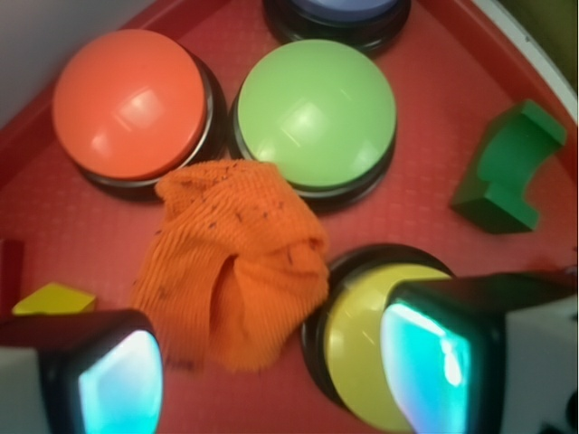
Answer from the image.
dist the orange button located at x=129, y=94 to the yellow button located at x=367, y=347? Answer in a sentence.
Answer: They're about 14.9 cm apart.
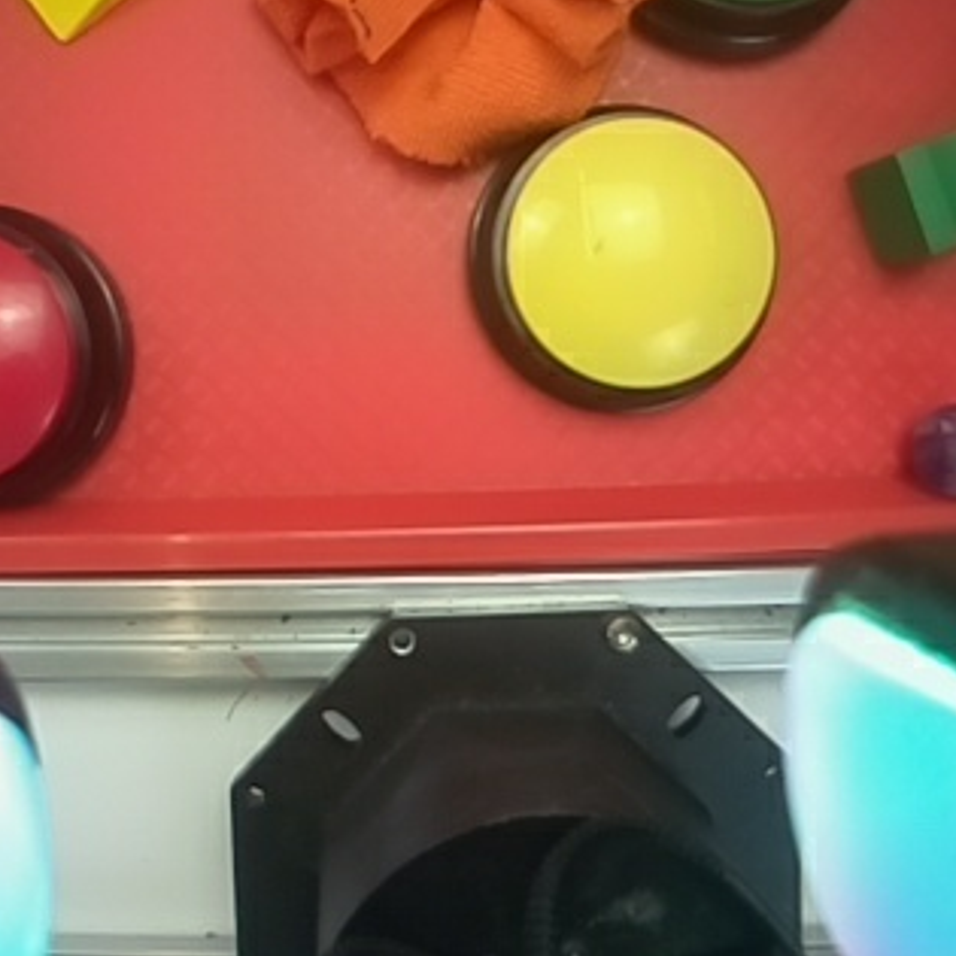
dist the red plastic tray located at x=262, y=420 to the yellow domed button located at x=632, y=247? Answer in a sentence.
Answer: They're about 11.5 cm apart.
